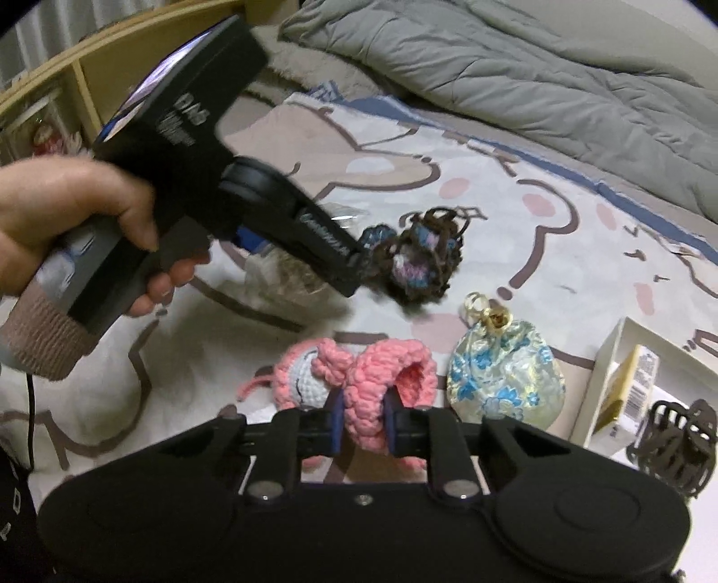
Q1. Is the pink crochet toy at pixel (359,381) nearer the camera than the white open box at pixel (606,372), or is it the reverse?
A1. That's the pink crochet toy.

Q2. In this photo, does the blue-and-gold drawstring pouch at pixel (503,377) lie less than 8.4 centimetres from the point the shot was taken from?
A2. no

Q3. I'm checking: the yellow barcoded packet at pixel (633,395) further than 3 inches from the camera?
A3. yes

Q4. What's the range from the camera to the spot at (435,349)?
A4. About 0.25 metres from the camera.

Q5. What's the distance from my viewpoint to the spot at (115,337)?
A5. I'd say 0.26 metres.

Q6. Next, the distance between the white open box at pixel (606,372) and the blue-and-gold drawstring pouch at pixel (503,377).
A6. 0.08 metres

